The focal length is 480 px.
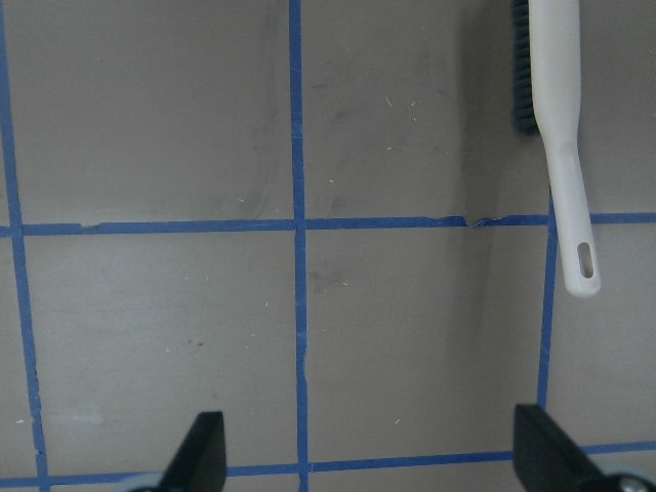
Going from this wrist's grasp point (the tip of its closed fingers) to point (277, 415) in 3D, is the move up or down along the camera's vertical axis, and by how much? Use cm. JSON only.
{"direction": "down", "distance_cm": 10.2}

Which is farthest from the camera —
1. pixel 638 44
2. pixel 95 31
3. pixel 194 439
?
pixel 638 44

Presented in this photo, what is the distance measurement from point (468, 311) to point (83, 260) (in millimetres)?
353

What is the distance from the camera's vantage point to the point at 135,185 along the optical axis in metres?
0.410

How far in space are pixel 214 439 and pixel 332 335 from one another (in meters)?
0.316

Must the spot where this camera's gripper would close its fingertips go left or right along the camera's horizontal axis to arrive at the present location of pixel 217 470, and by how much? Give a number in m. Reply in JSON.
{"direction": "left", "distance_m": 0.044}

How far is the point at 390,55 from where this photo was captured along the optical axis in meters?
0.410

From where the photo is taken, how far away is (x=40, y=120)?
39.6cm

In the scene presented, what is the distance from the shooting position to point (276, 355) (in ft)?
1.458

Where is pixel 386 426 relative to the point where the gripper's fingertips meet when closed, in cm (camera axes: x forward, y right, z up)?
(30.4, 4.4, -11.7)

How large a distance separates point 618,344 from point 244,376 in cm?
36.8

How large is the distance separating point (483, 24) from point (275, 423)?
1.343ft

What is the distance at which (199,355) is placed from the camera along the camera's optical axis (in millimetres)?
439

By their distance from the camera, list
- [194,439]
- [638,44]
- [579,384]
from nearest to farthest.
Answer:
[194,439] → [638,44] → [579,384]

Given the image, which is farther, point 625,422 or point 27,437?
point 625,422

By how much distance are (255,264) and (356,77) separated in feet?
0.612

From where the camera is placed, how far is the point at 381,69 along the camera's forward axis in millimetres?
411

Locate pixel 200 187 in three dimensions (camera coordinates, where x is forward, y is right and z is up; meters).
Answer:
(0.415, -0.112, 0.053)

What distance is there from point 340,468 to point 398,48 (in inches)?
15.61

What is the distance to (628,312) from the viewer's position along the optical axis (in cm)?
46.5

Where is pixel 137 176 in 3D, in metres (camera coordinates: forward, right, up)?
(0.409, -0.165, 0.061)

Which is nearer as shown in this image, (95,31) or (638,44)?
(95,31)

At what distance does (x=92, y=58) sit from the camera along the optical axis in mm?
392

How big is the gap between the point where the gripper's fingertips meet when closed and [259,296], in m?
0.284

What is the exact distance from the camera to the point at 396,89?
0.415 metres

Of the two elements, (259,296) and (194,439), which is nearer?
(194,439)

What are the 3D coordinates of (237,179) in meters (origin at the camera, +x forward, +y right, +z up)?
(0.416, -0.080, 0.059)
